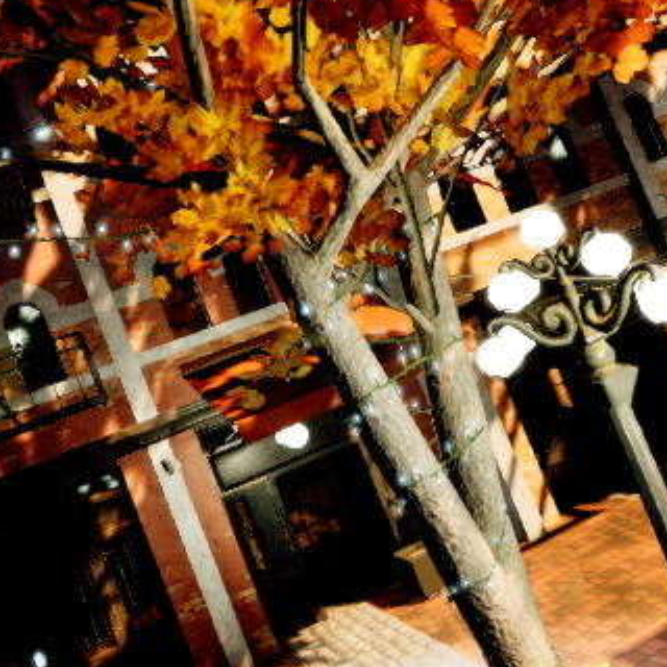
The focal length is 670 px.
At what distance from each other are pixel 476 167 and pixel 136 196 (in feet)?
18.7

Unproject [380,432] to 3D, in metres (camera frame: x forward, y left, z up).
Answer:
(4.39, -0.27, -0.64)

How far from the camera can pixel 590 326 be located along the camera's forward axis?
4366 millimetres

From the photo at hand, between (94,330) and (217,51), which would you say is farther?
(94,330)

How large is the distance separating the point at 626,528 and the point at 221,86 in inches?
305

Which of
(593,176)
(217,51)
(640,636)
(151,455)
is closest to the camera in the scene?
(217,51)

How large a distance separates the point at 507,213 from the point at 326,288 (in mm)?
6739

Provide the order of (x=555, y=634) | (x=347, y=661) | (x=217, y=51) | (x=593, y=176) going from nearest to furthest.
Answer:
(x=217, y=51) → (x=555, y=634) → (x=347, y=661) → (x=593, y=176)

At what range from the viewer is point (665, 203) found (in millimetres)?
11199

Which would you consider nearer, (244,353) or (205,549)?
(205,549)

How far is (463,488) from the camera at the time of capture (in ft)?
15.9

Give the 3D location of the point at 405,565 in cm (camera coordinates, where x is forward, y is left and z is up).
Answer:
(880, -86, -301)

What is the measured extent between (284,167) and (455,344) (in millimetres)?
5561

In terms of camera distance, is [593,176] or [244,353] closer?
[244,353]

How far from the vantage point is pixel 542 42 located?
14.9 feet

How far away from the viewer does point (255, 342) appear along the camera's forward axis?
359 inches

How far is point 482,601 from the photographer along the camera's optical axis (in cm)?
451

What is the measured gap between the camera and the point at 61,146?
4.60 metres

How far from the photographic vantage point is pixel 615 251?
4.01m

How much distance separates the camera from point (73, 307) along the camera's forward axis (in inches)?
326

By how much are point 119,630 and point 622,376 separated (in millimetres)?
6697

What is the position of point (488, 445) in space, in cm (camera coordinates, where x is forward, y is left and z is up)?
(493, -105, -79)

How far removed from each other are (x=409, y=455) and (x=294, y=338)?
1.06 meters
